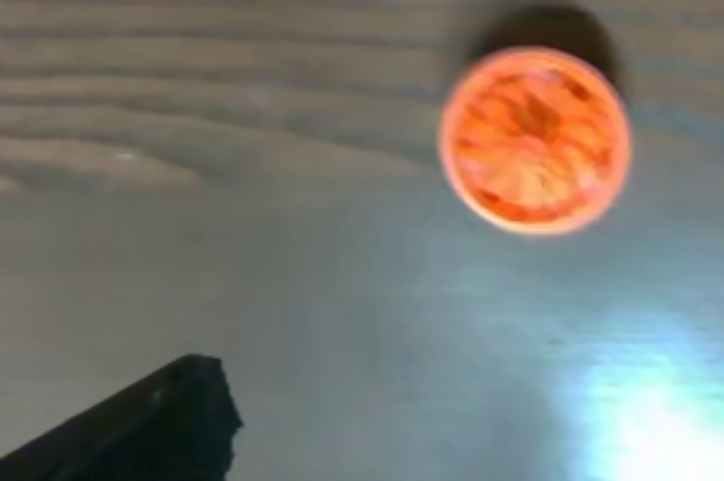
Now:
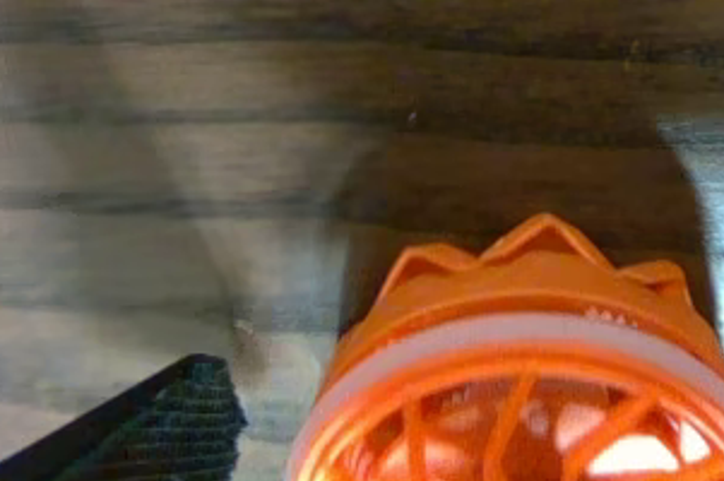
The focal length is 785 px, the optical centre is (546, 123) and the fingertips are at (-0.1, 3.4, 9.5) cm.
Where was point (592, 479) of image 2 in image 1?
[561, 135]
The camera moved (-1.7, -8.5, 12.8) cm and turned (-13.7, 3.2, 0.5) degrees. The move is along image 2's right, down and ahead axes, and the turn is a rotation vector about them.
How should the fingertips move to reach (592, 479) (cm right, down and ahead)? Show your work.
Same point in image 1: (561, 135)
Lens distortion: small
With the camera's turn undone = (561, 135) rotated by (13.7, -3.2, -0.5) degrees = (516, -56)
Parallax in y = -56 - 479 = -535 px
Pixels from centre = -56 - 123 = -179 px
Depth = (focal length * move down - pixels from centre * move ahead) / parallax = (785 * (-8.5) - (-179) * 12.8) / (-535) = (-6672.5 - (-2291.2)) / (-535) = -4381.3 / (-535) = 8.2 cm
Right of the camera = (x - centre x) * depth / focal length = (592 - 546) * 8.2 / 785 = 0.5 cm
Down from the camera = (y - centre y) * depth / focal length = (479 - 123) * 8.2 / 785 = 3.7 cm
Offset = (right, down, depth) - fingertips = (0.5, 3.7, 8.2) - (-0.1, 3.4, 9.5) = (0.6, 0.3, -1.3) cm
Between the fingers? yes
